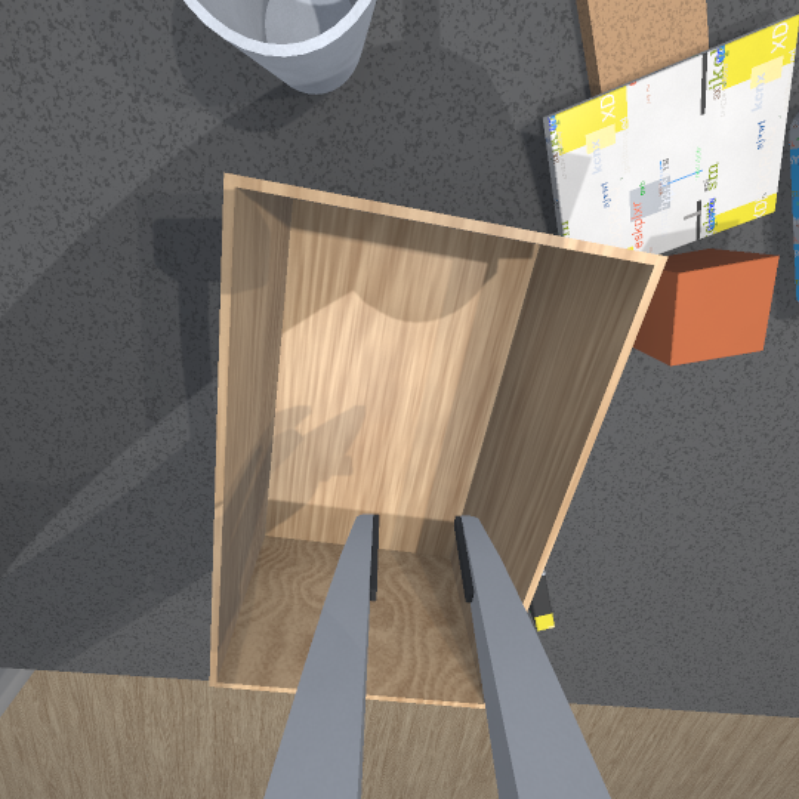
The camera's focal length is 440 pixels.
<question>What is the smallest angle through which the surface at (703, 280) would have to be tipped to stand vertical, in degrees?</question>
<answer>90</answer>
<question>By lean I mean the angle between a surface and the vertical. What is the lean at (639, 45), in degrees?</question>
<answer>90</answer>
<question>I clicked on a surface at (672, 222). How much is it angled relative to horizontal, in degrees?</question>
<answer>10</answer>
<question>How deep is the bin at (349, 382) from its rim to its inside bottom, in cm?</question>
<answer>10.7</answer>
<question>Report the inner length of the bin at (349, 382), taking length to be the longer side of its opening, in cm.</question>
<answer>22.3</answer>
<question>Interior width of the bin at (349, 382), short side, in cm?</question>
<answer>13.6</answer>
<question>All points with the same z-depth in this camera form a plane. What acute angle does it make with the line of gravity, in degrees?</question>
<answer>67</answer>
